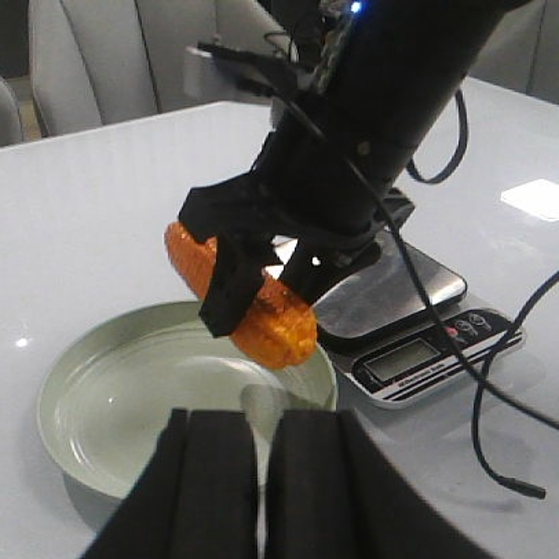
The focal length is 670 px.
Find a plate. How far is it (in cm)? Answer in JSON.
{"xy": [146, 364], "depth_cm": 50.0}
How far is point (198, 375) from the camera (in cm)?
49.2
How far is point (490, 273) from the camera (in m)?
0.618
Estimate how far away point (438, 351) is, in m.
0.487
